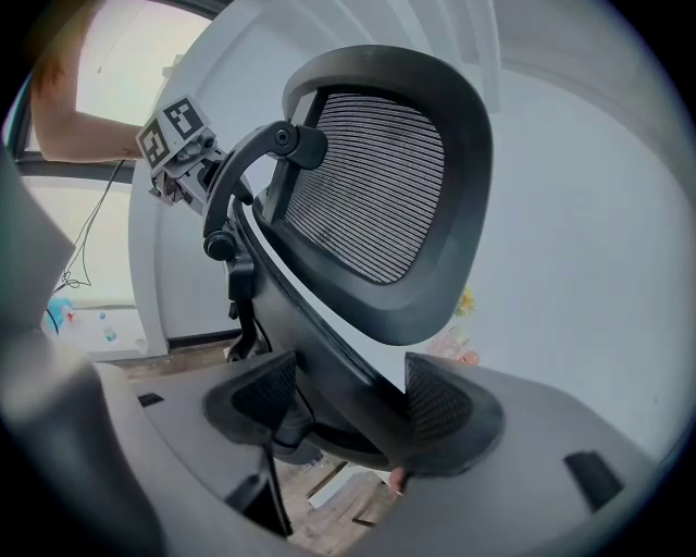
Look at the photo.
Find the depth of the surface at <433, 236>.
4 inches
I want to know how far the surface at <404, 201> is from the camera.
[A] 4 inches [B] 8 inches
[A] 4 inches
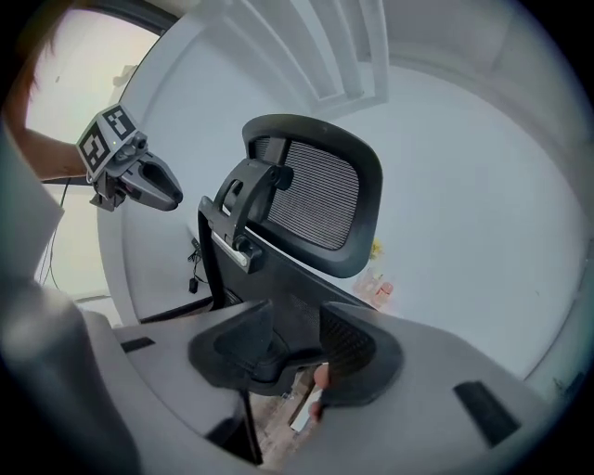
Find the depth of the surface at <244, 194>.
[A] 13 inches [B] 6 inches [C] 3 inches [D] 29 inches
[B] 6 inches
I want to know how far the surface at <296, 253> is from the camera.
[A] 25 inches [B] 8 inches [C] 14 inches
[B] 8 inches
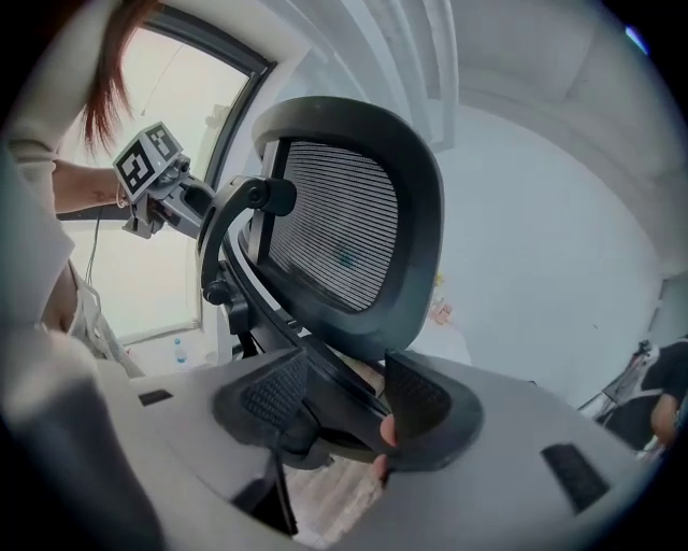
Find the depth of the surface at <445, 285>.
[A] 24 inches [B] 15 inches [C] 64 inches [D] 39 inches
[D] 39 inches
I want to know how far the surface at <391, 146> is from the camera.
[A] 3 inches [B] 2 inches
[A] 3 inches
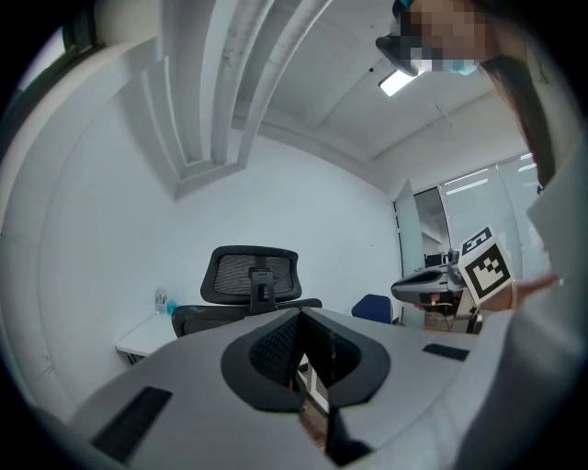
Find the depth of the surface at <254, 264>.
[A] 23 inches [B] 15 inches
[B] 15 inches
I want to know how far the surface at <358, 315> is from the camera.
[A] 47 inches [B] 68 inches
[A] 47 inches
